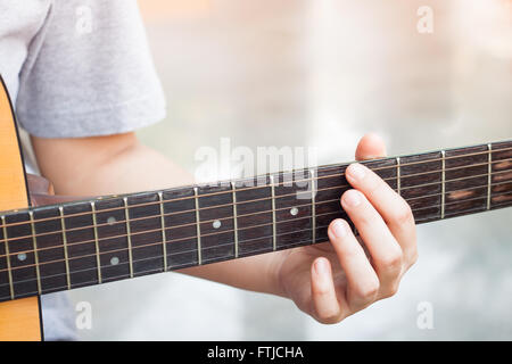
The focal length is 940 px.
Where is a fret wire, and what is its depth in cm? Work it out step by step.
Location: (65, 246)
Edge pixels: (60, 206), (69, 288)
Span in pixels = √((69 - 60)² + (288 - 206)²) = 82 px
True span ≈ 5.3 cm
Depth = focal length · true span / span in pixels = 940 · 5.3 / 82 = 60.8 cm
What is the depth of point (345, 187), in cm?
64.3
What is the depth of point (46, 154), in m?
0.754
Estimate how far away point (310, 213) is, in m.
0.646
